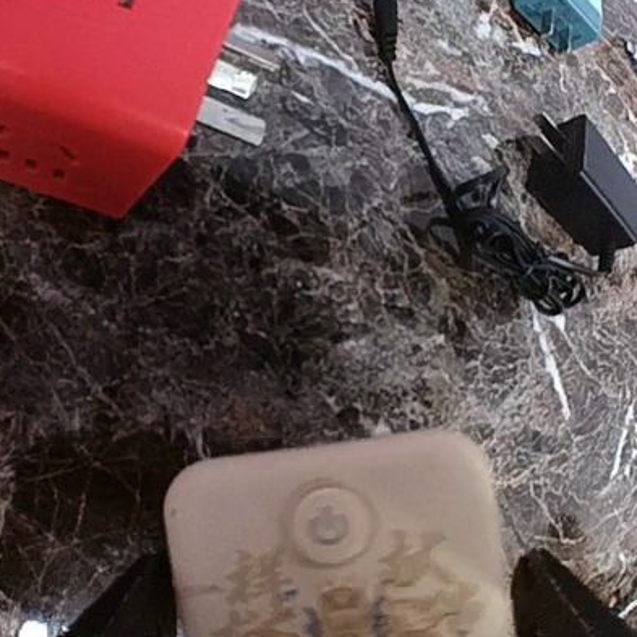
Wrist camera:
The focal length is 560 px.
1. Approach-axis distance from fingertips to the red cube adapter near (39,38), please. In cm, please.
1.5 centimeters
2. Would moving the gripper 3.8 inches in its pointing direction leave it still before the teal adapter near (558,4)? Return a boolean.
True
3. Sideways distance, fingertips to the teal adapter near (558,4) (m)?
0.094 meters to the right
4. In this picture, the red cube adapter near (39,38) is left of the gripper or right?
Left
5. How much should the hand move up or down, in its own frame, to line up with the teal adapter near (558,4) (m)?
0.117 meters up
